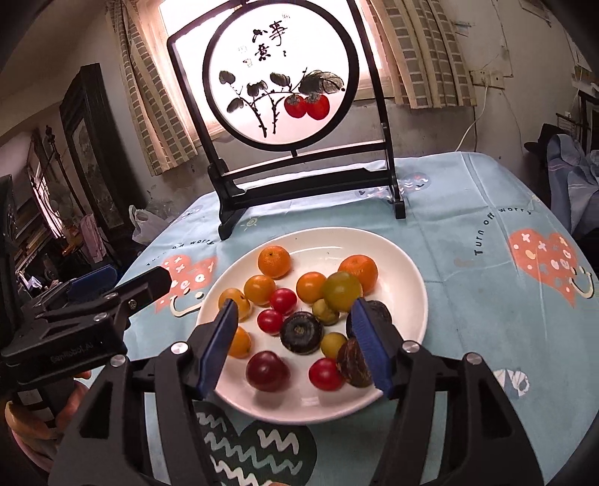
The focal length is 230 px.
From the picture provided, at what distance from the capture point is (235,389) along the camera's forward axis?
182 millimetres

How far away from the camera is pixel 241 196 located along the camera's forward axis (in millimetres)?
482

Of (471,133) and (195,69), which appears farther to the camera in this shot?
(195,69)

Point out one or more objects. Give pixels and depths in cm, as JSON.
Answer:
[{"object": "yellow-green fruit", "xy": [341, 292], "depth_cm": 20.9}]

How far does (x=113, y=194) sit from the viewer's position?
1.161 meters

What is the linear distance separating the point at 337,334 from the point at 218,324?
0.133m

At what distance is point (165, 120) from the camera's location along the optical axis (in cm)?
91.1

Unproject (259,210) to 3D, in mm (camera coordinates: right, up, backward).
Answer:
(-83, 75, -505)

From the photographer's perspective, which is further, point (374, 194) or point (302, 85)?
point (374, 194)

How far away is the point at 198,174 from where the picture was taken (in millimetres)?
1201

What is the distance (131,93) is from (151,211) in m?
0.873

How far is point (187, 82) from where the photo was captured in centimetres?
33.8

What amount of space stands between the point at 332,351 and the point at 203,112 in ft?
4.326

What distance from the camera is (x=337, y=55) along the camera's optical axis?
0.254 meters

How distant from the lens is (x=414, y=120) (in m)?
0.779

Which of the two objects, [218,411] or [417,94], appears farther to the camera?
[417,94]

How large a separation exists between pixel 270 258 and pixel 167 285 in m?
0.177

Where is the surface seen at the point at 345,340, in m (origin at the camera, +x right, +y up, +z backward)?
(0.044, -0.087, -0.192)
